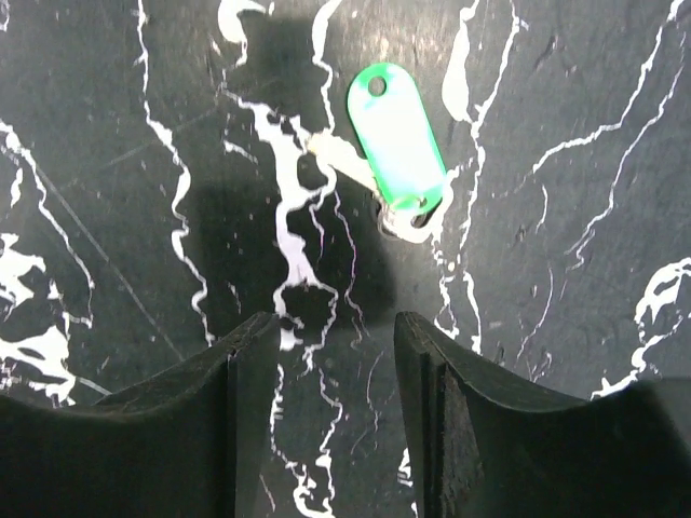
How far is pixel column 580, row 101 from me, looking through this camera? Reply in plain English.

I'd estimate 13.8 centimeters.

I'd like to know which is nearer the camera: pixel column 96, row 172 or pixel column 300, row 332. Reply in plain English.

I'd say pixel column 96, row 172.

How much distance separates the camera from pixel column 141, row 346? Reply in plain English.

Looks like 15.9 centimeters.

In this picture, how far from the camera is pixel column 284, row 389? Reply in plain English.

The camera is 17.4 centimeters from pixel column 284, row 389.

From where this photo was taken, how far away is pixel column 12, row 262? Reply in plain English.

14.0 centimeters or so.

For this image, is pixel column 150, row 135 less than 7 centimeters away from the camera? (Y/N)

N

